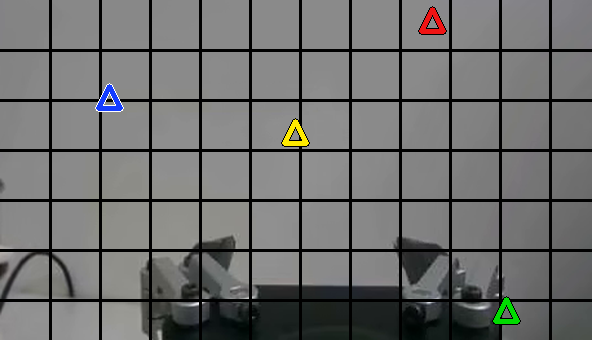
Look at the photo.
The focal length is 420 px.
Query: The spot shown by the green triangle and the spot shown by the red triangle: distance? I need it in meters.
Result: About 0.400 metres
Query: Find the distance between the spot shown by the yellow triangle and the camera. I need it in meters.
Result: About 0.579 metres
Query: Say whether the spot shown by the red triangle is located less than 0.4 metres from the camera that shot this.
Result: No
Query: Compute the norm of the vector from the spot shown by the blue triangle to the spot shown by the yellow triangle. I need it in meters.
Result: About 0.277 metres
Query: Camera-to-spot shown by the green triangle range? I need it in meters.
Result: About 0.580 metres
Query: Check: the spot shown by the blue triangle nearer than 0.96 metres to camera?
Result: Yes
